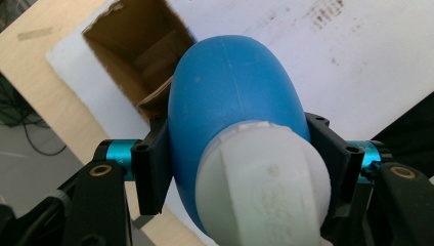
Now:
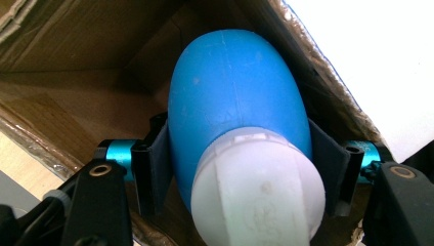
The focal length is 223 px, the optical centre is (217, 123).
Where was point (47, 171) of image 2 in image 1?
hidden
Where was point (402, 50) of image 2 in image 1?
[323, 102]
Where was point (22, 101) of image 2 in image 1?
[149, 116]
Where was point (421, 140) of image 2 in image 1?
hidden
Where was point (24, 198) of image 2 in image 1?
hidden
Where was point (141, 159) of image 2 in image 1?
on the gripper
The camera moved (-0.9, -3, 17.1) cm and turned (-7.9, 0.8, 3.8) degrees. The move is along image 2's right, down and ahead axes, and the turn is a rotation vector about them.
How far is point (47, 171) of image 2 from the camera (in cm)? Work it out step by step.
In image 1: hidden, so can't triangulate
Depth ≈ 27.8 cm
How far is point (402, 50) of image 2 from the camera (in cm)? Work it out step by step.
In image 1: (323, 102)
Lens distortion: small
With the camera's turn undone = (323, 102) rotated by (7.9, -0.8, -3.8) degrees = (319, 64)
Parallax in x = 319 − 402 = -83 px
Pixels from centre = 319 − 217 = 102 px
Depth = (focal length × move right − pixels from centre × move ahead) / parallax = (223 × (-0.9) − 102 × 17.1) / (-83) = (-200.7 − 1744.2) / (-83) = -1944.9 / (-83) = 23.4 cm
